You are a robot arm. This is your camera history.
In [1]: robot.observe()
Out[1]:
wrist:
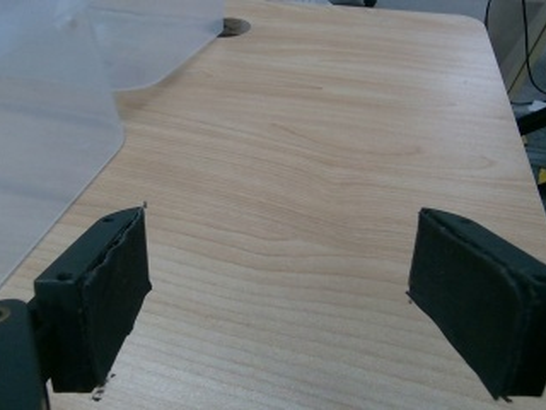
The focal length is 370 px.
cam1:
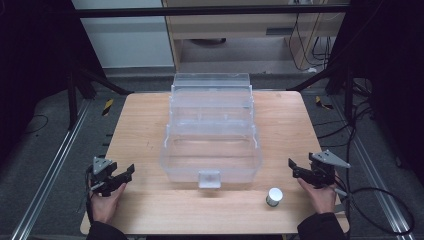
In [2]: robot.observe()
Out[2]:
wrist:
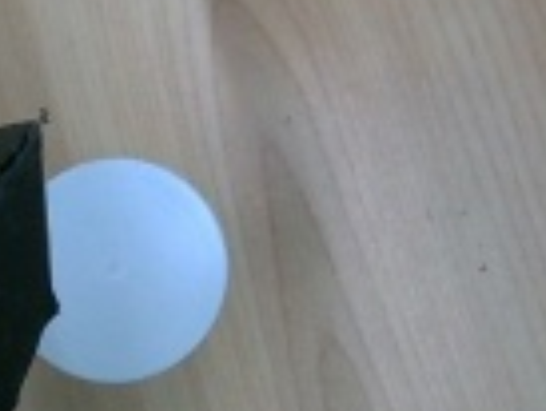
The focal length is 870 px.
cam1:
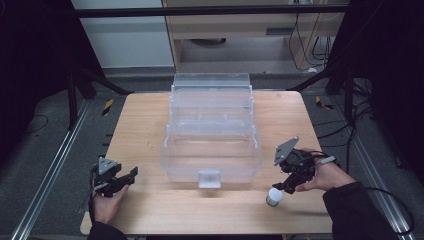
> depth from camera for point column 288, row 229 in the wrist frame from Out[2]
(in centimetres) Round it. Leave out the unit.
21
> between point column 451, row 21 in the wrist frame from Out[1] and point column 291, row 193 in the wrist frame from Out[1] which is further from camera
point column 451, row 21 in the wrist frame from Out[1]
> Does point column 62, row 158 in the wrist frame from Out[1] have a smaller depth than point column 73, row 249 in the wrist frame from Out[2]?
Nope.
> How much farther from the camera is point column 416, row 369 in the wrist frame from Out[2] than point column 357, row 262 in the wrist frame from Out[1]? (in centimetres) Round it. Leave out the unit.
3
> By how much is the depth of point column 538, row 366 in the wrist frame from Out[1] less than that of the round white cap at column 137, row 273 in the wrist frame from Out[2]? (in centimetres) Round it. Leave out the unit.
9
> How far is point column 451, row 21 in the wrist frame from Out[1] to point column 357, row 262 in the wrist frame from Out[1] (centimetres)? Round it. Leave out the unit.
33
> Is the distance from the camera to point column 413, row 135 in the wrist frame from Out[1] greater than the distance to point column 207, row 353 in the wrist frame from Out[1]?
Yep.
